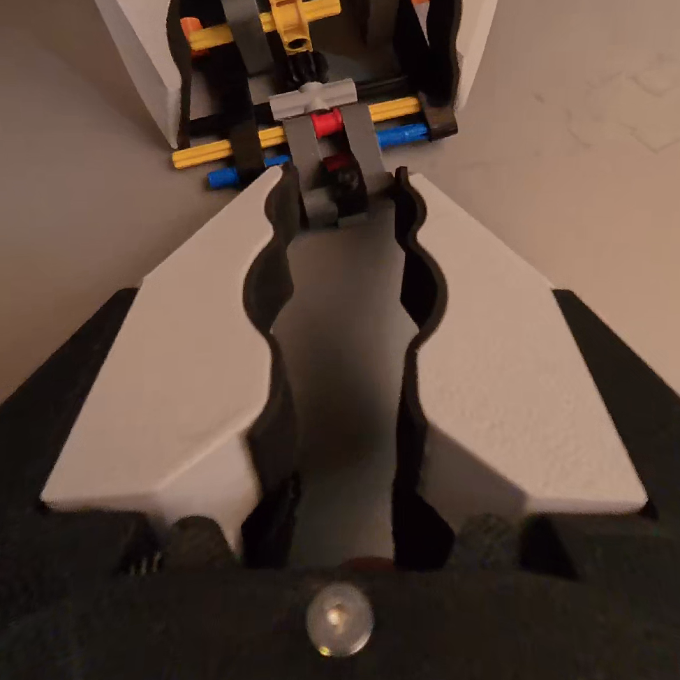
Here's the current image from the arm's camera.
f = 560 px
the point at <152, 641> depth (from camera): 5 centimetres.
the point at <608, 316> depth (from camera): 16 centimetres.
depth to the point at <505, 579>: 6 centimetres.
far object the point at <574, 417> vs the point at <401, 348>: The point at <401, 348>.
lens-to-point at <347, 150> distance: 15 centimetres.
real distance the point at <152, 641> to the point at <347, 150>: 12 centimetres.
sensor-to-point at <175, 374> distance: 8 centimetres.
